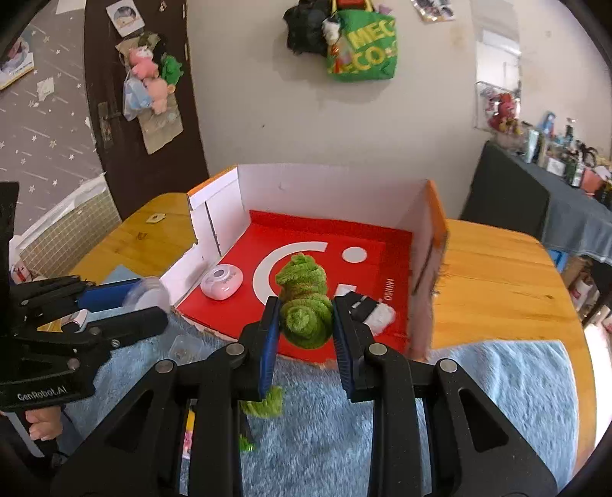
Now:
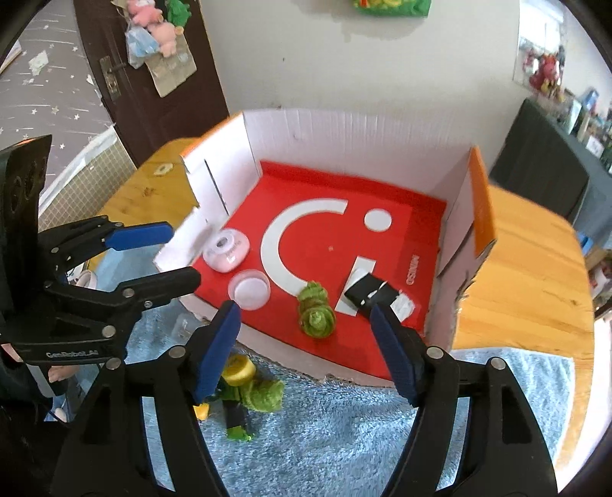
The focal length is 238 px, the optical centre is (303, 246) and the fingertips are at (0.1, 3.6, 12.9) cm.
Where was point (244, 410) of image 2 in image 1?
[244, 420]
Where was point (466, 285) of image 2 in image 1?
[434, 281]
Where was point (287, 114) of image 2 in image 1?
[274, 167]
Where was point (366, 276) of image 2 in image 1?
[348, 293]
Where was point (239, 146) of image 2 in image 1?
[232, 194]
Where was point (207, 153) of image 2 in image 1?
[207, 196]
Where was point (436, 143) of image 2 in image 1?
[398, 182]
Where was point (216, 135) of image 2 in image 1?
[214, 182]
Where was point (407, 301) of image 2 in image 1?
[386, 309]
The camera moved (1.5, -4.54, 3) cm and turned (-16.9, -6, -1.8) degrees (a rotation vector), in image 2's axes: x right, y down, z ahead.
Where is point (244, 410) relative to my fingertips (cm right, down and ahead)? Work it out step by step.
Same point in image 1: (244, 420)
Lens distortion: noticeable, but triangulation still works here
Without the rotation = (244, 420) rotated by (16.9, 6, 1.8) degrees = (273, 326)
Disparity in y = 326 - 410 = -84 px
Pixels from centre = 326 - 246 = 80 px
Depth = (focal length * move down - pixels from centre * move ahead) / disparity = (238 * (-4.54) - 80 * 3) / (-84) = (-1080.52 - 240) / (-84) = -1320.52 / (-84) = 15.7 cm
Right of the camera ~ -4.8 cm
Down from the camera ~ 13.5 cm
Offset = (right, down, depth) - fingertips = (-4.8, 13.5, 15.7) - (0.1, 3.6, 12.9) = (-4.9, 9.9, 2.8) cm
Between the fingers? no
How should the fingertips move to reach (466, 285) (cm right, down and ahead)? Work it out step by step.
Same point in image 1: (434, 281)
Lens distortion: noticeable, but triangulation still works here
Without the rotation = (434, 281) rotated by (16.9, 6, 1.8) degrees = (468, 215)
Disparity in y = 215 - 285 = -70 px
Pixels from centre = 215 - 246 = -31 px
Depth = (focal length * move down - pixels from centre * move ahead) / disparity = (238 * (-4.54) - (-31) * 3) / (-70) = (-1080.52 - (-93)) / (-70) = -987.52 / (-70) = 14.1 cm
Right of the camera ~ 11.8 cm
Down from the camera ~ 2.8 cm
Offset = (right, down, depth) - fingertips = (11.8, 2.8, 14.1) - (0.1, 3.6, 12.9) = (11.7, -0.8, 1.2) cm
Between the fingers? no
